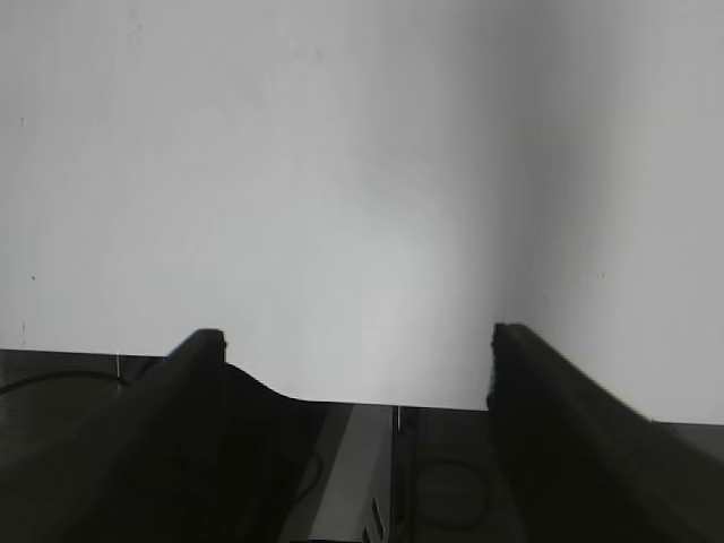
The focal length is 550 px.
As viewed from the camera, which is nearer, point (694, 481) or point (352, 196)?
point (694, 481)

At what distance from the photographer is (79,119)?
33.2cm

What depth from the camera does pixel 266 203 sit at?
1.044 ft

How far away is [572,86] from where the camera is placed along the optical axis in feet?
0.931

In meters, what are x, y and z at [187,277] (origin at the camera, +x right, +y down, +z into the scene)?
(-0.106, 0.016, 0.333)

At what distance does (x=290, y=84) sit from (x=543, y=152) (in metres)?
0.141

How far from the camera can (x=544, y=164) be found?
292mm

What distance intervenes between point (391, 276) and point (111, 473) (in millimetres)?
250

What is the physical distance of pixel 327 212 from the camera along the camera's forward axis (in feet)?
1.029

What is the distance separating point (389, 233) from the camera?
31.0 centimetres

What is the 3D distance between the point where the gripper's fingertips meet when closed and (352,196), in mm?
197

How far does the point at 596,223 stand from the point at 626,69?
7.8 centimetres

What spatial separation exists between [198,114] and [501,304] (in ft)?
0.665

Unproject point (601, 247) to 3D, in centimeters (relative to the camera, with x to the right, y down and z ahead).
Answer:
(12.5, -0.2, 29.5)

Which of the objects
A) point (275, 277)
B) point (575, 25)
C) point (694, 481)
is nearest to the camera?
point (694, 481)

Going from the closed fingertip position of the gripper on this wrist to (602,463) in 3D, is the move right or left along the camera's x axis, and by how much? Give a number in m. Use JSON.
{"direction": "right", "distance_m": 0.032}

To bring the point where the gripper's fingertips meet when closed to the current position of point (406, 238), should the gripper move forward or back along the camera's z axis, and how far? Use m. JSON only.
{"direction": "forward", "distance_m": 0.188}

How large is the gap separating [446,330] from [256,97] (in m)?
0.169

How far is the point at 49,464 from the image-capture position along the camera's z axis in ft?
0.235

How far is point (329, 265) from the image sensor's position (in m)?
0.319

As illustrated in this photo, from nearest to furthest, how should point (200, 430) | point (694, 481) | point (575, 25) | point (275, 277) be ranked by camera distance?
point (694, 481) < point (200, 430) < point (575, 25) < point (275, 277)

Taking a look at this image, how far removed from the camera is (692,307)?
0.962 feet

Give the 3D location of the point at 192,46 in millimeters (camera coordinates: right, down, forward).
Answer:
(-96, -114, 313)

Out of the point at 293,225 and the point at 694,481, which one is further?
the point at 293,225

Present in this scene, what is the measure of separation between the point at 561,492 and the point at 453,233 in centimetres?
22.5

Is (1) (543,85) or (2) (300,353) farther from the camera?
(2) (300,353)

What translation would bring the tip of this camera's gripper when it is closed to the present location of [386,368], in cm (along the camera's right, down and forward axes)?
(1.4, 4.4, 20.4)
